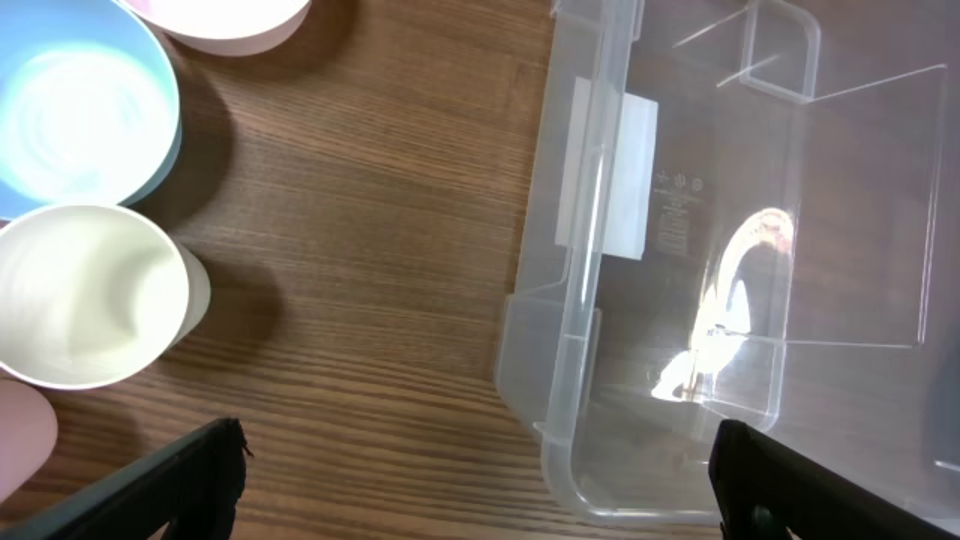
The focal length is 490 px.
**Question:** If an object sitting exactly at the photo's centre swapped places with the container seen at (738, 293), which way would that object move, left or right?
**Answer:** right

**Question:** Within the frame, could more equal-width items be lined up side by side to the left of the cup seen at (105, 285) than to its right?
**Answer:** no

